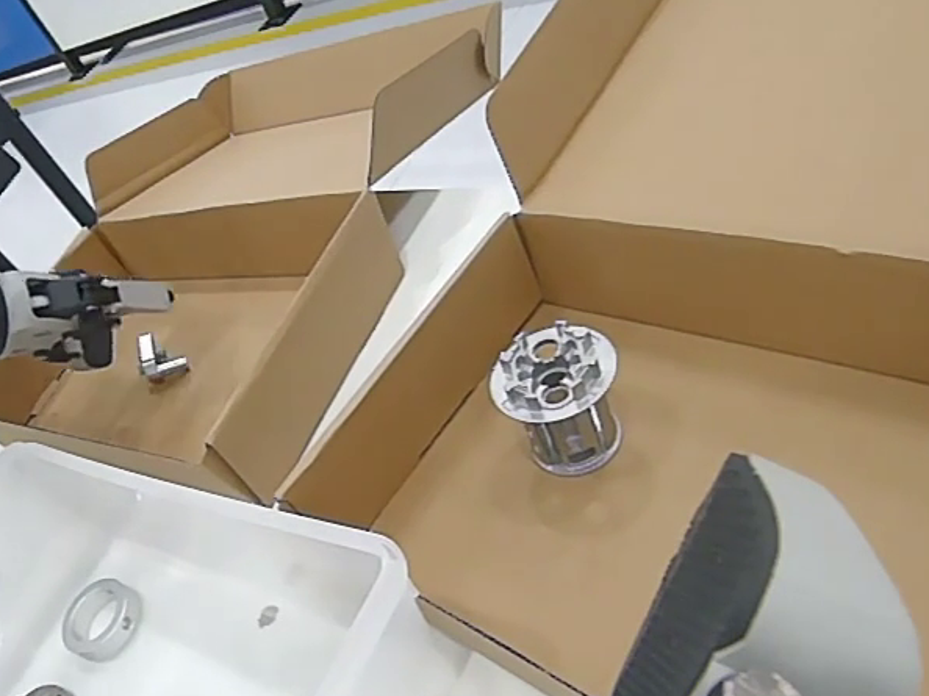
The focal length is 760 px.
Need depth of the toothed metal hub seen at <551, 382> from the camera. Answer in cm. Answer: About 33 centimeters
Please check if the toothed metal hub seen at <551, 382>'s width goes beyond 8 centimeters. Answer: No
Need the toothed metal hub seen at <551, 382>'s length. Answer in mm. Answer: About 74 millimeters
